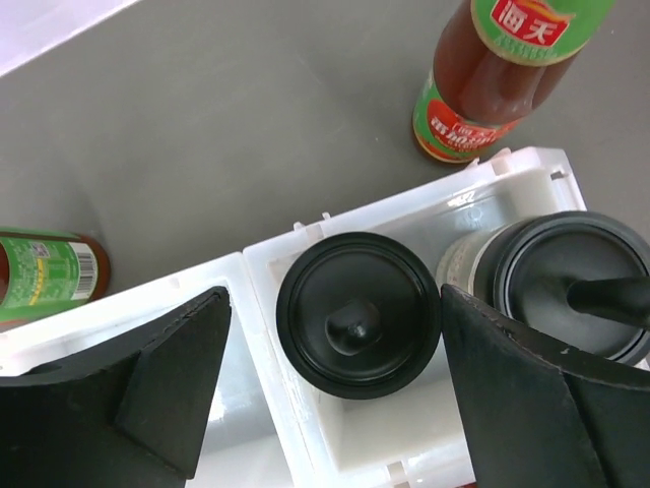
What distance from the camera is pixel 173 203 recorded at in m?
0.268

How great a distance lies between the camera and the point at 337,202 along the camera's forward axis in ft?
0.855

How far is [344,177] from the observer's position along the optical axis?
0.261m

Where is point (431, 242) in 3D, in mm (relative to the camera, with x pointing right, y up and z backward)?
(65, 1, -254)

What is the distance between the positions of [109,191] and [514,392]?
27.6 cm

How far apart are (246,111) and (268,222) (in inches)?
3.02

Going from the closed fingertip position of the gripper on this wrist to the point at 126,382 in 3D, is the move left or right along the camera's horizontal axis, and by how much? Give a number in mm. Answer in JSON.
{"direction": "left", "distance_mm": 41}

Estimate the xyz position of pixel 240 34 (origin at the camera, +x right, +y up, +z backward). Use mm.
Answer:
(-61, 144, -269)

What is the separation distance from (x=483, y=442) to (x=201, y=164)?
0.766ft

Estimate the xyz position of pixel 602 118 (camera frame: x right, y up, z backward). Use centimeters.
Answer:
(17.5, 8.1, -25.2)

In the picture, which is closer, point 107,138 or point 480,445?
point 480,445

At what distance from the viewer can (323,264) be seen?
141 millimetres

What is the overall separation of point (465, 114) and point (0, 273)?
22.6cm

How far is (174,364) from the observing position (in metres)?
0.100

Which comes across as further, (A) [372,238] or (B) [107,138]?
(B) [107,138]

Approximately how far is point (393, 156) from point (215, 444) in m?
0.221

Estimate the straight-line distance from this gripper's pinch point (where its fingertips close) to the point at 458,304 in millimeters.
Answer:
46

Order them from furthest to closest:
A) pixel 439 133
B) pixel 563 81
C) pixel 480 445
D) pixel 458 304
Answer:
1. pixel 563 81
2. pixel 439 133
3. pixel 458 304
4. pixel 480 445

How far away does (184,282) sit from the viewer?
186 millimetres

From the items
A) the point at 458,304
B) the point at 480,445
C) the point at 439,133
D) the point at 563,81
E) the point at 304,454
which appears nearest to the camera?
the point at 480,445

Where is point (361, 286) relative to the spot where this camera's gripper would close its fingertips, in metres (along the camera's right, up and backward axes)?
(0.010, 0.004, 0.008)

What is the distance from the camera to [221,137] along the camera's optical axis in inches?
10.53

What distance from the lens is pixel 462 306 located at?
0.122 m

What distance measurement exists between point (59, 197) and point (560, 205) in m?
0.318

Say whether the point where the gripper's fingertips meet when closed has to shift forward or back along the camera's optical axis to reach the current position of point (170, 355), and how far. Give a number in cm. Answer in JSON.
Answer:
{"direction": "back", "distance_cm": 5.2}

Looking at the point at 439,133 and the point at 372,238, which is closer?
the point at 372,238

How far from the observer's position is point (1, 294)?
185 mm
